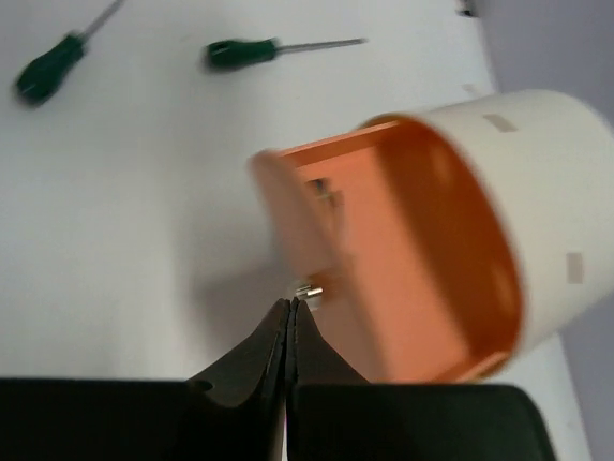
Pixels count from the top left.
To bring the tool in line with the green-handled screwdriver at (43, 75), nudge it left.
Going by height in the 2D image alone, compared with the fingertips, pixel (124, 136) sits higher.
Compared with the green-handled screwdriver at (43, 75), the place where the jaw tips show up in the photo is lower.
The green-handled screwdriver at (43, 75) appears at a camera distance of 42 centimetres.
